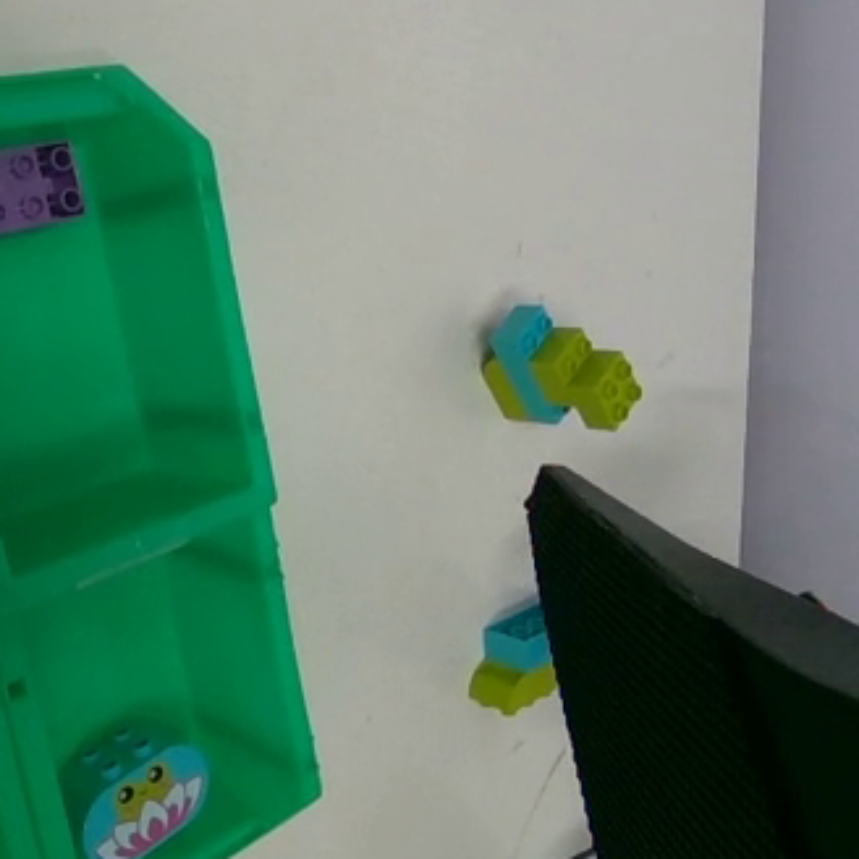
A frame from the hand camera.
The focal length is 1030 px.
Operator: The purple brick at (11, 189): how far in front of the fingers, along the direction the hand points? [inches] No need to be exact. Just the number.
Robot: 9
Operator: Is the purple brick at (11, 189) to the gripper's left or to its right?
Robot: left
